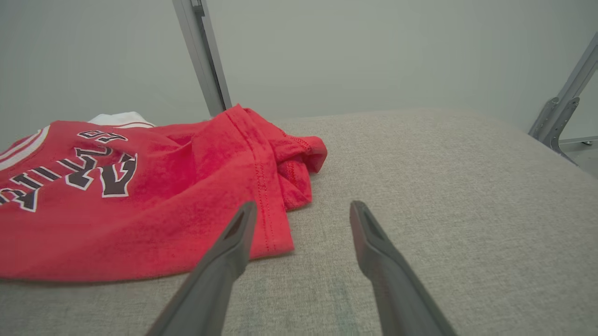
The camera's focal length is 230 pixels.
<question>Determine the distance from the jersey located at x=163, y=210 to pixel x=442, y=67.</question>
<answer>68.8 centimetres</answer>
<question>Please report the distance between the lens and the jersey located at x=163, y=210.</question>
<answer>14.9 centimetres</answer>
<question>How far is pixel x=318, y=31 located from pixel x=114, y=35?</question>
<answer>44.8 centimetres</answer>
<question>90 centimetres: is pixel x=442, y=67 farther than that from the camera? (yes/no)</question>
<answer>no</answer>
